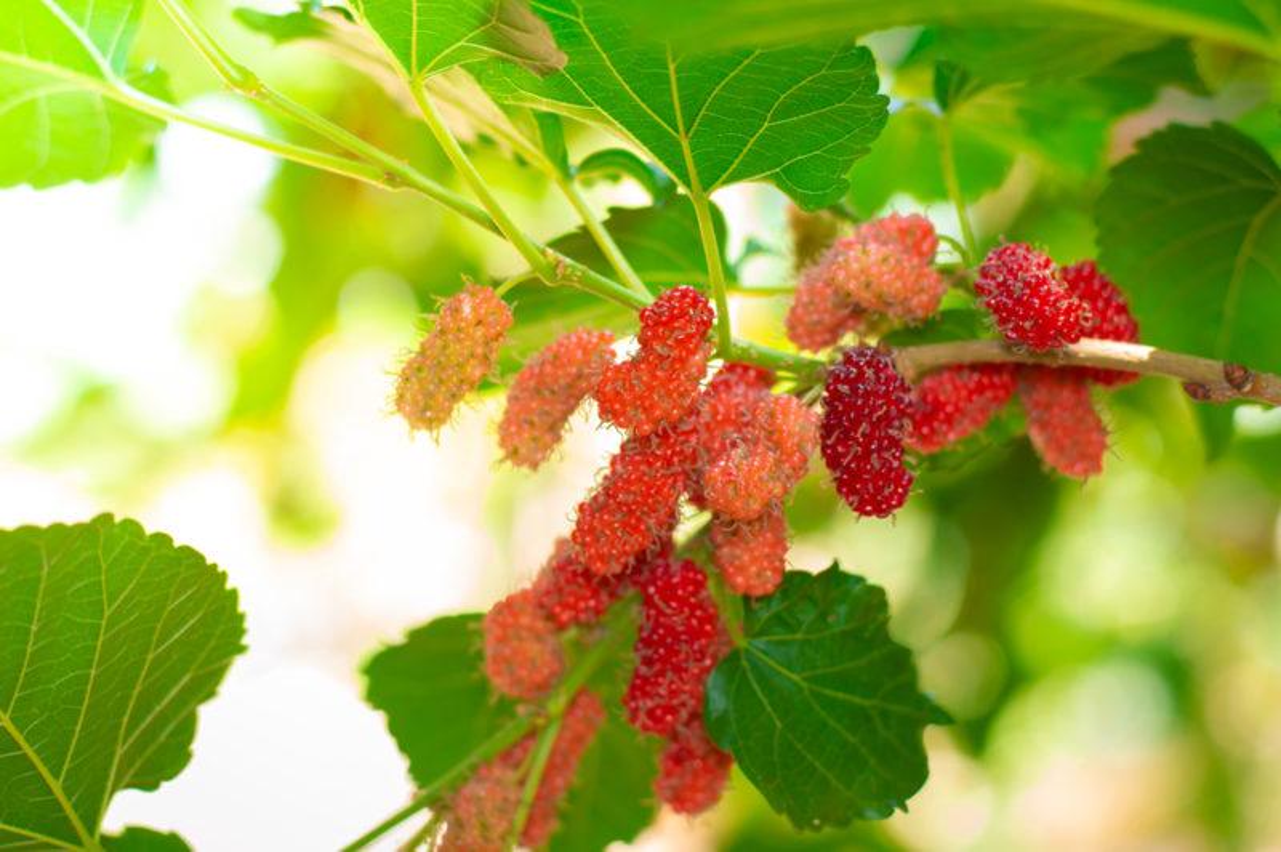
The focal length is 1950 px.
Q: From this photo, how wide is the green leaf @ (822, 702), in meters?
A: 0.031 meters
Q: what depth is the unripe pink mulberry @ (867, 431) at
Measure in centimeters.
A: 26.2 centimeters
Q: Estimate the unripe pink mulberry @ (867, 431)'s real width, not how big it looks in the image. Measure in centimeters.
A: 1.1 centimeters
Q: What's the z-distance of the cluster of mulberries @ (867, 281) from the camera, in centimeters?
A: 28.5 centimeters
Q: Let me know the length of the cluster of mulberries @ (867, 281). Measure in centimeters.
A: 2.6 centimeters
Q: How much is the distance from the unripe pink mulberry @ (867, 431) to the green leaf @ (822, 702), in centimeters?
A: 4.7 centimeters
